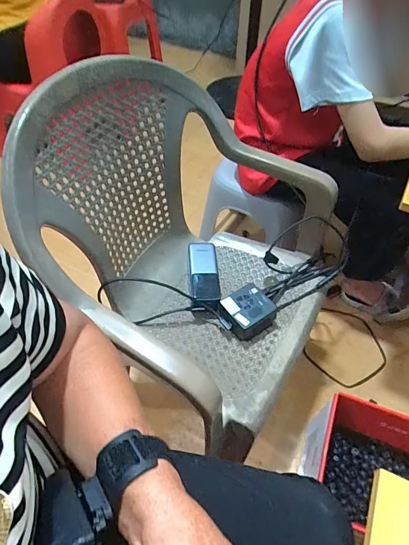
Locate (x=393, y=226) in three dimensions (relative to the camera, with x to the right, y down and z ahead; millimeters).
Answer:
(393, -96, 756)

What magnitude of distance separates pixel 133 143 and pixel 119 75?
10.2cm

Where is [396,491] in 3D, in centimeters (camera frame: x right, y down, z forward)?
(17.0, 19.5, 32.2)

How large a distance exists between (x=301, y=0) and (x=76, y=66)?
1.418 feet

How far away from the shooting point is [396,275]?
1042mm

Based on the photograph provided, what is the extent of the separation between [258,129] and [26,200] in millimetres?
557

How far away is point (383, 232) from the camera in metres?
0.768

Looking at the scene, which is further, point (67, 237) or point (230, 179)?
point (230, 179)

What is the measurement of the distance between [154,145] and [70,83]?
18.2cm

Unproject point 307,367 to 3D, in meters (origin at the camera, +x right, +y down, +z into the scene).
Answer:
(0.272, 0.252, 0.962)

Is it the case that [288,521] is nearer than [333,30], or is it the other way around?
[288,521]

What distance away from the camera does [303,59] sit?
62.5cm

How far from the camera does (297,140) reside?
781 mm

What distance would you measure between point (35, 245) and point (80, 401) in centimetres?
20.9

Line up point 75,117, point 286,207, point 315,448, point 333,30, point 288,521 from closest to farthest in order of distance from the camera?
point 288,521 < point 75,117 < point 333,30 < point 315,448 < point 286,207

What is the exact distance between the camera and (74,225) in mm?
497

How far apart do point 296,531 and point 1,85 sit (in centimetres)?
141.3

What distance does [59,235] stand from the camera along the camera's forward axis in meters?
0.474

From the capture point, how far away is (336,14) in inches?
23.00

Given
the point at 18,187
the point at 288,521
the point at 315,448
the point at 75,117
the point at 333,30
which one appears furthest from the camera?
the point at 315,448

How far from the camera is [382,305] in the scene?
39.84 inches

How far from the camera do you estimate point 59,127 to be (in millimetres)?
476
